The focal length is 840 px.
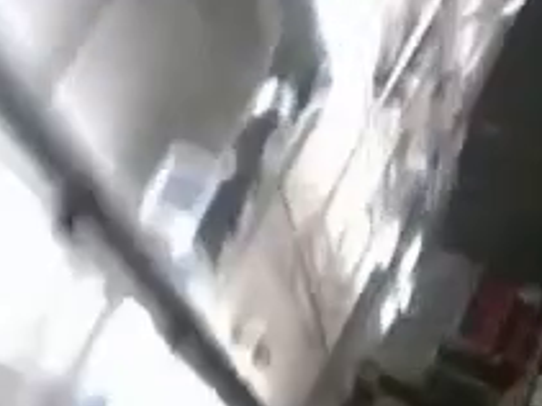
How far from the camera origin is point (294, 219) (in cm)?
425.8

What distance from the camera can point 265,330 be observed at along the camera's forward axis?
4.273 meters

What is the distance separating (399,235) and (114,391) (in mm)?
1933

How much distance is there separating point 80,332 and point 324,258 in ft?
4.956

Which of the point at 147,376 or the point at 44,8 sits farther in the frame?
the point at 147,376

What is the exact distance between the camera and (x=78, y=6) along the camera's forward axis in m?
3.094

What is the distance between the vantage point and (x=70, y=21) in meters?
3.092

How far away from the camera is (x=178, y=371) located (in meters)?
3.869

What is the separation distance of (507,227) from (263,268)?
4.112ft

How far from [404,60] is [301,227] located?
1.019 m

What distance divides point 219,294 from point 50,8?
60.92 inches

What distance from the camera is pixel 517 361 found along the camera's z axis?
13.986 feet

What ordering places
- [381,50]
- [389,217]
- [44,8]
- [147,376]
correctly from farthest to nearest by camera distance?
[389,217], [381,50], [147,376], [44,8]

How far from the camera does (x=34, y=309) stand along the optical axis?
3234mm

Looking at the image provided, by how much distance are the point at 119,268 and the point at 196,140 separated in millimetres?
642

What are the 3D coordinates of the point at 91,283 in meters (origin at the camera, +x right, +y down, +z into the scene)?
(-0.707, 0.330, 3.394)

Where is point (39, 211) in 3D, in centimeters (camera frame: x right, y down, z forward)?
(-82.3, 4.3, 312.3)

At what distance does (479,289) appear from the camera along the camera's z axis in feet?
14.458

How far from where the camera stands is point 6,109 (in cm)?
280.7

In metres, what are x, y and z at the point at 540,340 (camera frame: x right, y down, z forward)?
(1.442, 0.729, 4.276)

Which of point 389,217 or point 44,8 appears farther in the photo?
point 389,217

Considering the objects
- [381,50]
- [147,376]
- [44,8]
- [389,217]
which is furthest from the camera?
[389,217]

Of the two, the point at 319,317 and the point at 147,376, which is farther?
the point at 319,317
